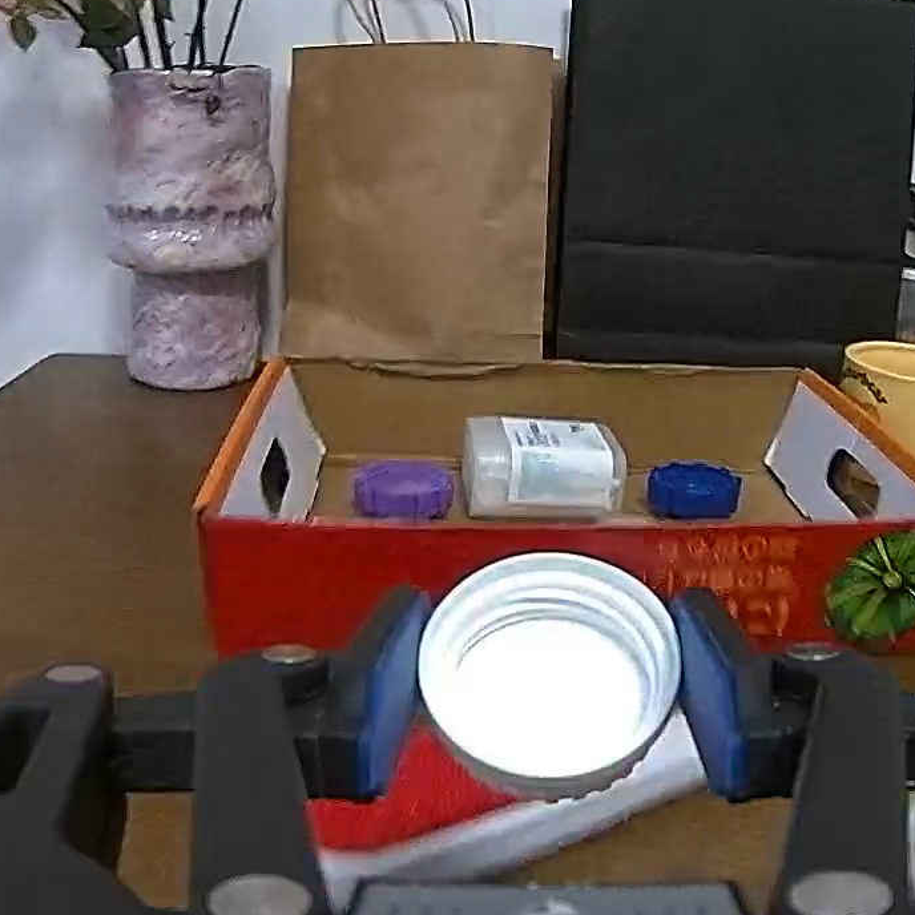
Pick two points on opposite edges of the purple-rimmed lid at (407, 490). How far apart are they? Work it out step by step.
Real span ≈ 5.3 cm
Endpoints: (353, 490), (452, 490)
Span in pixels = 452 - 353 = 99 px
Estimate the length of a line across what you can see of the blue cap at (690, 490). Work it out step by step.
Real span ≈ 5.3 cm
Endpoints: (647, 490), (740, 490)
Span in pixels = 740 - 647 = 93 px
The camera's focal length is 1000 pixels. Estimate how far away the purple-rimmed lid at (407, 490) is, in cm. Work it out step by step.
Distance = focal length * real span / span in pixels = 1000 * 5.3 / 99 = 53.5 cm
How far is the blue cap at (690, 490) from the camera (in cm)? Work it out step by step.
Distance = focal length * real span / span in pixels = 1000 * 5.3 / 93 = 57.0 cm
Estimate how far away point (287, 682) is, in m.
0.100
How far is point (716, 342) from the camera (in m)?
0.718
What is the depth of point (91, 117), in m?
0.766
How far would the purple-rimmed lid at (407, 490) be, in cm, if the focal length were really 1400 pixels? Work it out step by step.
Distance = focal length * real span / span in pixels = 1400 * 5.3 / 99 = 74.9 cm
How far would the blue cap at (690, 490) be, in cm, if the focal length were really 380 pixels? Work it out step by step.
Distance = focal length * real span / span in pixels = 380 * 5.3 / 93 = 21.7 cm
